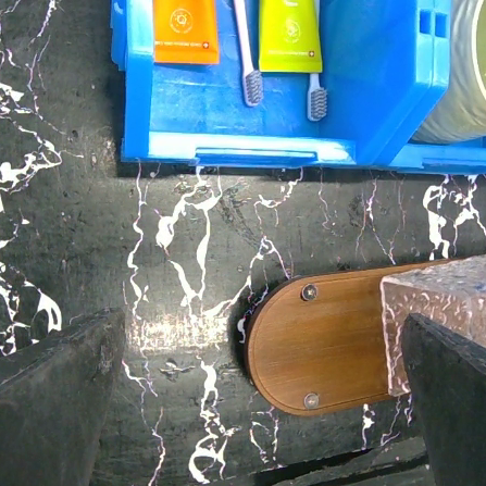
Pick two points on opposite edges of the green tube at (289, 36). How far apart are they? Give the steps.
True span ≈ 4.0 cm
Opposite edges: (260, 36), (319, 36)
Apparent span = 319 - 260 = 59 px
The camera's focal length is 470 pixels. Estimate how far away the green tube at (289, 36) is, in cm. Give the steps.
Depth = focal length × true span / apparent span = 470 × 4.0 / 59 = 31.9 cm
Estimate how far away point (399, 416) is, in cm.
39.6
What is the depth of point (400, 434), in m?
0.398
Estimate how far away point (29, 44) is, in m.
0.277
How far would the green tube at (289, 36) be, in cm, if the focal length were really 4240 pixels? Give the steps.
Depth = focal length × true span / apparent span = 4240 × 4.0 / 59 = 287.5 cm
